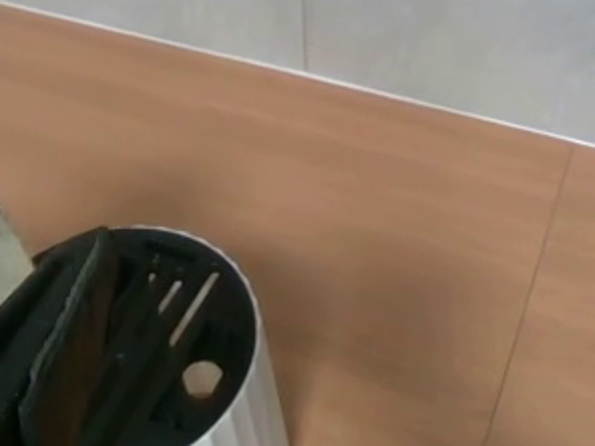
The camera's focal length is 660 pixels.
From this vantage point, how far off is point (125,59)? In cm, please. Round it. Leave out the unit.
84

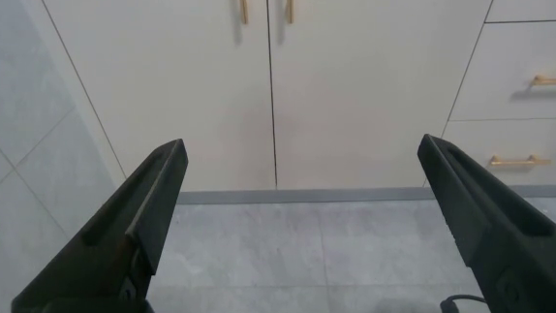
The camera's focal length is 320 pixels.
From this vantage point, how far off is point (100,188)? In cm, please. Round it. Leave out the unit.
80

